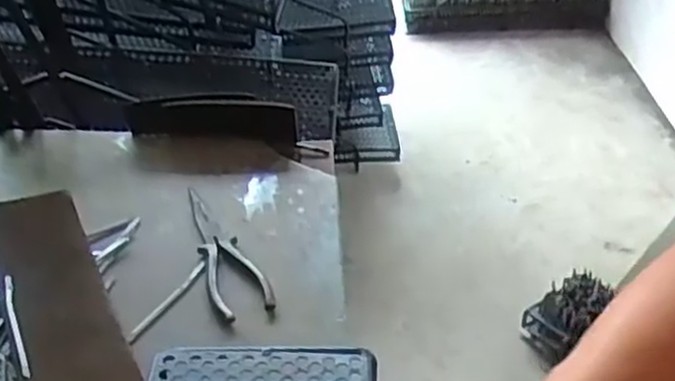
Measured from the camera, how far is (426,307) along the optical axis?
4.319 ft

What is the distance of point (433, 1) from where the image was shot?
2.191m

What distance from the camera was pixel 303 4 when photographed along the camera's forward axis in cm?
128.1

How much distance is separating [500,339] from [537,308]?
0.365 feet

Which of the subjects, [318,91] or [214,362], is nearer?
[214,362]

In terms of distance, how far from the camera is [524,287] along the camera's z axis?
4.535ft

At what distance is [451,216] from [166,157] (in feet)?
2.737

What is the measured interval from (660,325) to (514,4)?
6.384ft

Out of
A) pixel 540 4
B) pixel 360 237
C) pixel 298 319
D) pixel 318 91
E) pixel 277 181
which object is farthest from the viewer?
pixel 540 4

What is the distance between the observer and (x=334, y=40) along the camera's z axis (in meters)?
1.357

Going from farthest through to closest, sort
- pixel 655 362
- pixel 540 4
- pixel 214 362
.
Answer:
1. pixel 540 4
2. pixel 214 362
3. pixel 655 362

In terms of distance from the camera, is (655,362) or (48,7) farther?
(48,7)

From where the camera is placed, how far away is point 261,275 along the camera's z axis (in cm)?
64.0

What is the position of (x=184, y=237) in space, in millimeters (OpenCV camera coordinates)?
(-147, 45, 689)

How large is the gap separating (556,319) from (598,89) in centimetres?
95.1

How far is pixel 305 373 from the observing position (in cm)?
47.1

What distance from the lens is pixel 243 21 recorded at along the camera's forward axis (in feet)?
3.262

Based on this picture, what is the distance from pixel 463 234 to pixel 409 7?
0.974 meters

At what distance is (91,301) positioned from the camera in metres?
0.597

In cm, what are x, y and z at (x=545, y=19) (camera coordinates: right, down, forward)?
(62.2, -51.0, 215.0)

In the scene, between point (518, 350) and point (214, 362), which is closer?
point (214, 362)

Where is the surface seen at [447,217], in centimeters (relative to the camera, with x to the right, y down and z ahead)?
(23.0, 5.5, 150.1)

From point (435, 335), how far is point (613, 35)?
1235mm
